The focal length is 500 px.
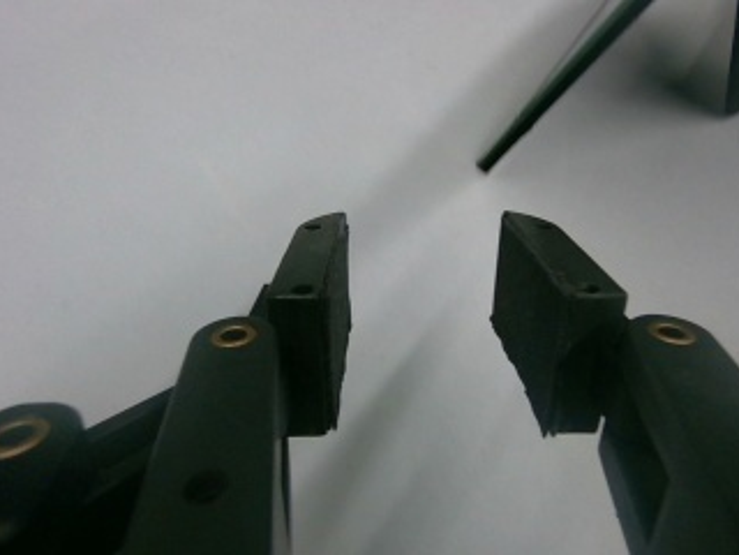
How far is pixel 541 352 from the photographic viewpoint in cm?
8.7

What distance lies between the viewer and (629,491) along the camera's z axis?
0.069 m

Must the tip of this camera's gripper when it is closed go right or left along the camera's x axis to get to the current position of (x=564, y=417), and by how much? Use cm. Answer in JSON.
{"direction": "right", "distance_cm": 2.4}

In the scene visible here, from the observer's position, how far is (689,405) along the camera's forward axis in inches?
2.34

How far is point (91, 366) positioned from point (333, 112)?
0.395 ft

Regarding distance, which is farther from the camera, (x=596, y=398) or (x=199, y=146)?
(x=199, y=146)

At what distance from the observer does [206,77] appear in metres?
0.196

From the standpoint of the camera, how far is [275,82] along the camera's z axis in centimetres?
19.9

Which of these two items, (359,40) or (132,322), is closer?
(132,322)

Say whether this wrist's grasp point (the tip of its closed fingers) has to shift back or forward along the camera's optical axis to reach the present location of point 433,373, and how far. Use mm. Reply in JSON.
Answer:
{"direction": "forward", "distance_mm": 34}

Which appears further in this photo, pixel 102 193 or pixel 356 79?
pixel 356 79

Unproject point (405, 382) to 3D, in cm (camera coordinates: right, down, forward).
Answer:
(1.0, 2.9, 13.9)

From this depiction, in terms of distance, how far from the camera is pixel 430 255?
0.533ft

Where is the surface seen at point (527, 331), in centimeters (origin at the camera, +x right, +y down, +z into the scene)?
(3.0, 1.0, 9.3)

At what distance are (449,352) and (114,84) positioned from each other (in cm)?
15.6

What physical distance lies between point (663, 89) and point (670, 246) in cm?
9.5

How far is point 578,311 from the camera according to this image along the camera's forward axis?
0.077 metres

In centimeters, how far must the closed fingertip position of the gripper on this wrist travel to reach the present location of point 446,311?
4.9

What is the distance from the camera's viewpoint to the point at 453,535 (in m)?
0.120

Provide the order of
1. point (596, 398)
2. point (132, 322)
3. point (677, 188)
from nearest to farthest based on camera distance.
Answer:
point (596, 398) < point (132, 322) < point (677, 188)

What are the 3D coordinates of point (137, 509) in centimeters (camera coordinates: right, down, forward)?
(-2.2, 2.2, 4.9)

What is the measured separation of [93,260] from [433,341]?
10.2 centimetres

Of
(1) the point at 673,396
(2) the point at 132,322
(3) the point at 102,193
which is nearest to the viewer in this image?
(1) the point at 673,396

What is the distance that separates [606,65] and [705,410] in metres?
0.218

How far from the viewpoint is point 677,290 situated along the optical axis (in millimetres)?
165

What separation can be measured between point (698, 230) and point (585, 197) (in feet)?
0.145

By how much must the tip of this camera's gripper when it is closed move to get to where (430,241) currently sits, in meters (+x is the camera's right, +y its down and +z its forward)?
(0.011, -0.007, 0.058)
